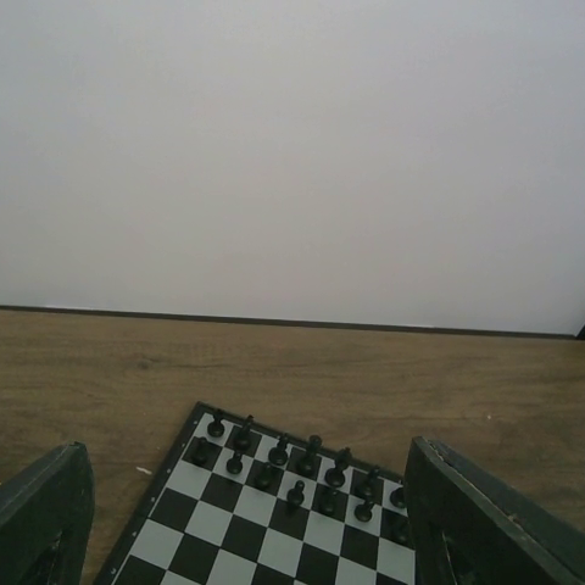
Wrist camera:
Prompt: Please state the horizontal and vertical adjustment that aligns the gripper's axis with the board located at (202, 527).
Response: 3.8 centimetres to the left / 26.8 centimetres down

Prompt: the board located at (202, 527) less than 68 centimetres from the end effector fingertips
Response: Yes

